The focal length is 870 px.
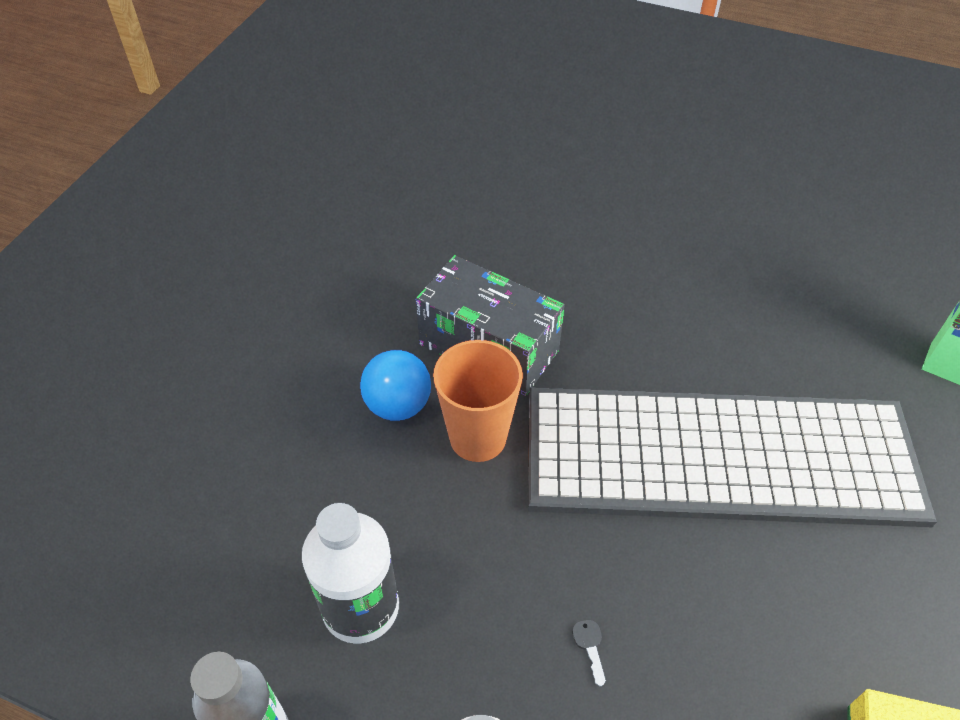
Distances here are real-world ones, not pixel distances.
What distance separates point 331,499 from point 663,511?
298 millimetres

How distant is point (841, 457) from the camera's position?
0.79m

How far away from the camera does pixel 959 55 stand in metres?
2.83

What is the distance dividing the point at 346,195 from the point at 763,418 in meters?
0.54

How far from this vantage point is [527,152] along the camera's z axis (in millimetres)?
1088

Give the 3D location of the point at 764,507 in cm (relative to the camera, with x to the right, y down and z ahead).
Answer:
(25.1, 13.0, 76.6)

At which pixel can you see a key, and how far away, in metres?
(590, 644), 0.701 metres

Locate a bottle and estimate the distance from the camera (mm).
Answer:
(351,574), 620 mm

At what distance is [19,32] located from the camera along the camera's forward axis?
114.37 inches

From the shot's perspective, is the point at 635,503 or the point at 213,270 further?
the point at 213,270

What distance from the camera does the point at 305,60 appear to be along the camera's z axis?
47.64 inches

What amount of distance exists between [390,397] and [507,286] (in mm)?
163

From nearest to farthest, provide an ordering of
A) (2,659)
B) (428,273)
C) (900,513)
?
(2,659)
(900,513)
(428,273)

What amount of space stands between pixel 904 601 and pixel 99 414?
75.0cm

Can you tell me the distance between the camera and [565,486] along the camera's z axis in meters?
0.78

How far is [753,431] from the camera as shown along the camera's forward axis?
0.81 m

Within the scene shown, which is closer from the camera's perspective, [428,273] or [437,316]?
[437,316]

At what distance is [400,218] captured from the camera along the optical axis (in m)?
1.01

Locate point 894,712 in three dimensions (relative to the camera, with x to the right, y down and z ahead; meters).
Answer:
(0.303, 0.257, 0.633)
